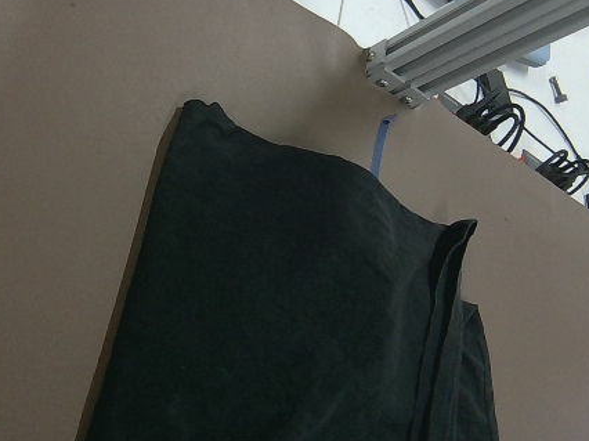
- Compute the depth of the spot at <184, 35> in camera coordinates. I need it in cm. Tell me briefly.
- 46.2 cm.
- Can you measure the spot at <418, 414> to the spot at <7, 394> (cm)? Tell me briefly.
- ~31.6 cm
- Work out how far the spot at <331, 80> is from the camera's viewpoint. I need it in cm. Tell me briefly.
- Close to 54.7 cm.
